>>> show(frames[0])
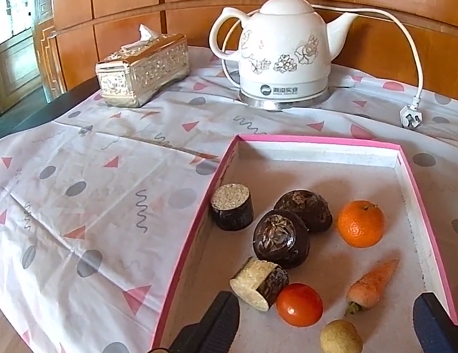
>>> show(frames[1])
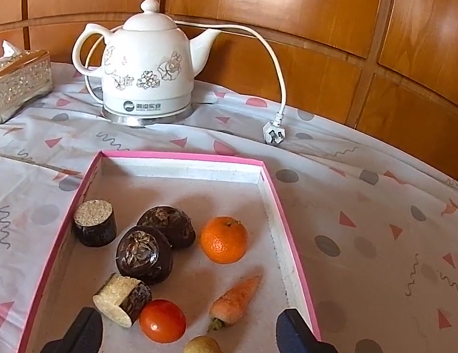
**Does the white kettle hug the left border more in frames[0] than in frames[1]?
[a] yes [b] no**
b

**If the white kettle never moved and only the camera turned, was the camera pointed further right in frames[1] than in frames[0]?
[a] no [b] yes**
b

